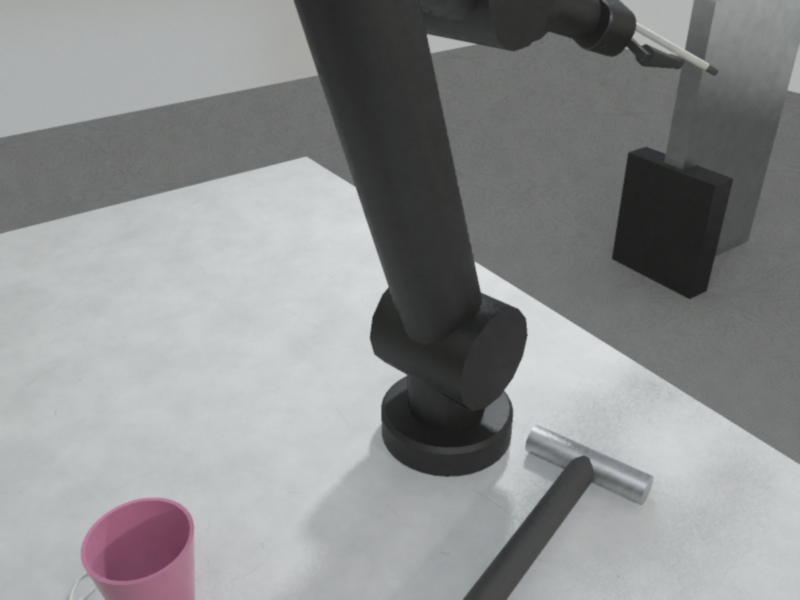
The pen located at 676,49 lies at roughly 76.7 centimeters from the camera.
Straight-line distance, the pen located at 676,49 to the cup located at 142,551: 67.8 centimeters.
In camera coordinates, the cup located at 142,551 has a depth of 57.0 centimeters.
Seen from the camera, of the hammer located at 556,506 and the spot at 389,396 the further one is the spot at 389,396.
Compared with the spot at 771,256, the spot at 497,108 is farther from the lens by 155.6 centimeters.
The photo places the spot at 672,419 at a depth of 73.8 centimeters.
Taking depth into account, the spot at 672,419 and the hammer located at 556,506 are 19.2 centimeters apart.
